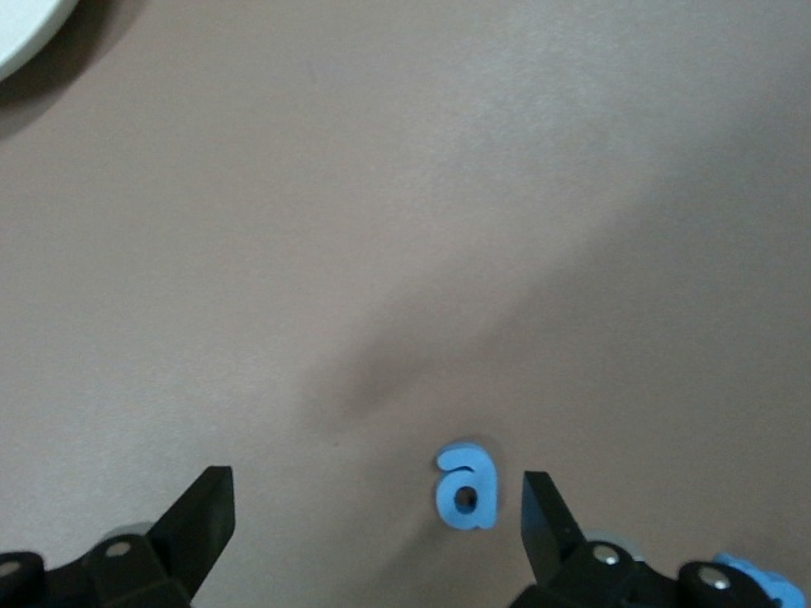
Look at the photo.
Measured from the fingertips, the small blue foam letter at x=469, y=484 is 0.047 meters away.
